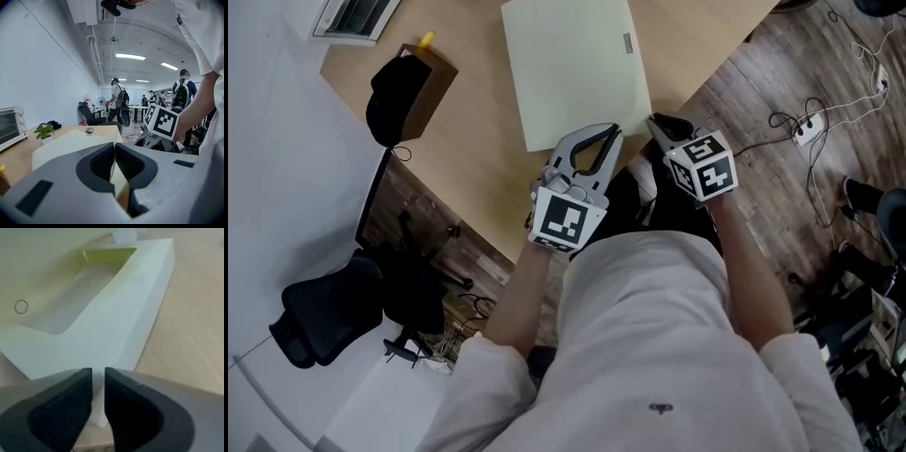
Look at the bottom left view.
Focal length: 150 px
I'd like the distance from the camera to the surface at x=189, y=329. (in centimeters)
The depth is 18.6 centimeters.
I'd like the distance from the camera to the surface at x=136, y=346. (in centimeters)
The depth is 15.9 centimeters.
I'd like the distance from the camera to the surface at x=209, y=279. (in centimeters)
The depth is 22.7 centimeters.
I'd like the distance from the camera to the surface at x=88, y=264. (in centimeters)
The depth is 31.7 centimeters.
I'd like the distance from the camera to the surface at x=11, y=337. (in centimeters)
The depth is 15.3 centimeters.
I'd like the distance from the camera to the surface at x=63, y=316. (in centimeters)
The depth is 23.7 centimeters.
